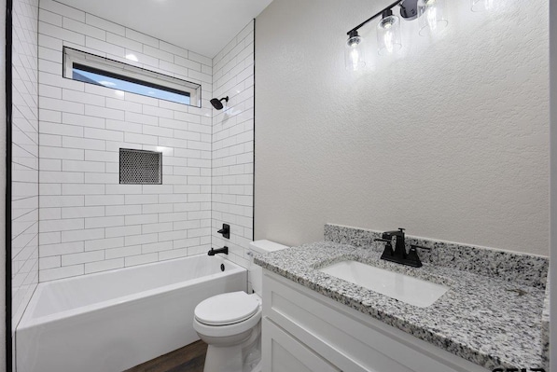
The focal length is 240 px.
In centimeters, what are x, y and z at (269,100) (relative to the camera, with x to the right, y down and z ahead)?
(-8, -72, 198)

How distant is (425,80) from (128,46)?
8.48 feet

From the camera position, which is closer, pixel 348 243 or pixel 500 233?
pixel 500 233

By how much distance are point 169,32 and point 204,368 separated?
113 inches

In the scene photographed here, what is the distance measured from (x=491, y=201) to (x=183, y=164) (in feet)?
8.23

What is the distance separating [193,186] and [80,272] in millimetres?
1250

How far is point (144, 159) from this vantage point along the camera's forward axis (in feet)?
7.75

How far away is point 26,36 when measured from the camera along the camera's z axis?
151cm

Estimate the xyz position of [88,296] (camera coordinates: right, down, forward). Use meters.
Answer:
(-1.67, 0.97, 2.02)

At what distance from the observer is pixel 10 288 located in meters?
1.17

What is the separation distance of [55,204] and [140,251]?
0.80m

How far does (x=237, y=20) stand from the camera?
2.16m

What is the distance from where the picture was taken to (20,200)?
1349 millimetres

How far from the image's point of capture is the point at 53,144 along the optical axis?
190cm

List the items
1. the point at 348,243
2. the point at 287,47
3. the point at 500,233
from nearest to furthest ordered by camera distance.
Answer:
the point at 500,233, the point at 348,243, the point at 287,47

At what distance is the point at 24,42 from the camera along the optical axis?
1456 millimetres

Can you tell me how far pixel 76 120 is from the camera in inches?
78.8

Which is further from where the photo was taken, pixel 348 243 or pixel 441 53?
pixel 348 243

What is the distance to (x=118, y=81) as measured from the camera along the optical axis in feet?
7.44

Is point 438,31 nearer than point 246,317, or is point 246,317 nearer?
point 438,31

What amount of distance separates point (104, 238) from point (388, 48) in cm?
264

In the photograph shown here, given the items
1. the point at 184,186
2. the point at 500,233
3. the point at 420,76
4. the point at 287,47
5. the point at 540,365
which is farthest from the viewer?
the point at 184,186

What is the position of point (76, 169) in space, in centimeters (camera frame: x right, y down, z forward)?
(-177, -15, 200)
